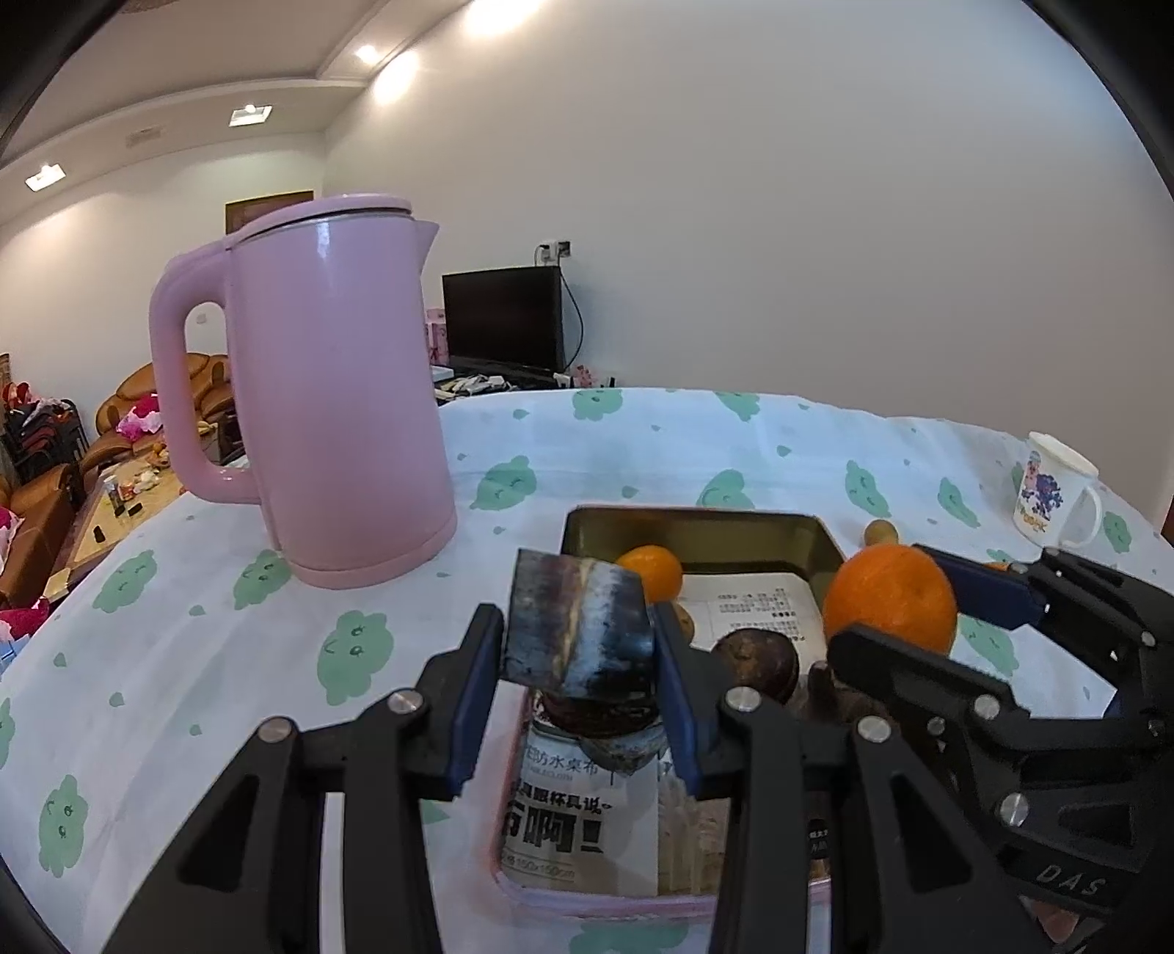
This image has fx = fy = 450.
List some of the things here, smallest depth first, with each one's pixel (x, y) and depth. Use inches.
dark brown round fruit: [767, 662], 6.5 in
pink electric kettle: [348, 474], 9.0 in
rectangular metal tray: [704, 541], 9.9 in
small brown fruit: [881, 530], 10.6 in
black television: [508, 317], 70.0 in

